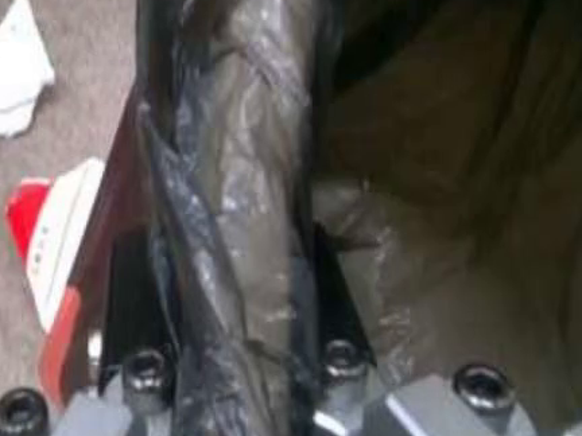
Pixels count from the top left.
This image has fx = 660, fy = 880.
Q: Which lies at a shorter distance from the camera: pixel (115, 22) or pixel (88, 136)? Use a full sentence.
A: Of pixel (115, 22) and pixel (88, 136), the camera is closer to pixel (88, 136).
Q: How distant is pixel (3, 132) from pixel (41, 42)? Use a full sentence.
A: distance from pixel (41, 42) to pixel (3, 132) is roughly 7.3cm
Q: depth from camera for pixel (3, 132)
Use a full sentence.
A: The distance between the lens and pixel (3, 132) is 51.6cm.
Q: Tell me if pixel (43, 168) is nearer to the camera than 40cm.
A: no
Q: From the camera's point of view, is pixel (41, 42) more than 30cm away?
A: yes
